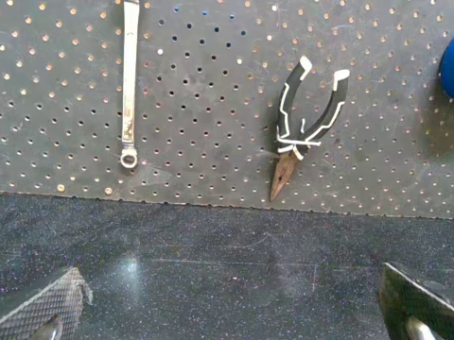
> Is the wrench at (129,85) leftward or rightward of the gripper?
Left
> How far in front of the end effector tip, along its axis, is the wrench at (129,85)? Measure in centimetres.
22.7 cm
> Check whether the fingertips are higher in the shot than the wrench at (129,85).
No
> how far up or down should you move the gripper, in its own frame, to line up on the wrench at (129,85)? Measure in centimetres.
1.6 cm up
